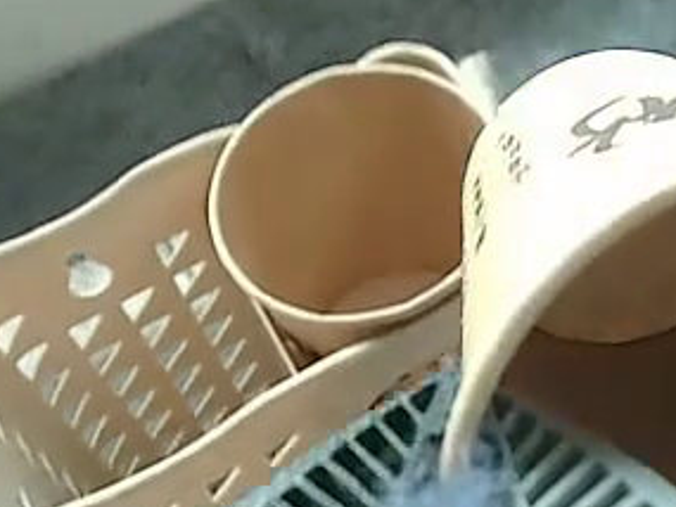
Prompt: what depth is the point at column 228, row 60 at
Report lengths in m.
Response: Estimated at 0.515 m.

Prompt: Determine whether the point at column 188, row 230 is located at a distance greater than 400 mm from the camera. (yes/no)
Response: No.

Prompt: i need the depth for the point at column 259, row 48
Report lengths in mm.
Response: Looks like 515 mm.

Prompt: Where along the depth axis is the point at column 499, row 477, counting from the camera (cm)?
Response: About 11.2 cm from the camera.

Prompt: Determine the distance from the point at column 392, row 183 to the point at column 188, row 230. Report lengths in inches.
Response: Close to 2.2 in.

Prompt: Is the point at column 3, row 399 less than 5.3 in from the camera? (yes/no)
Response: No.

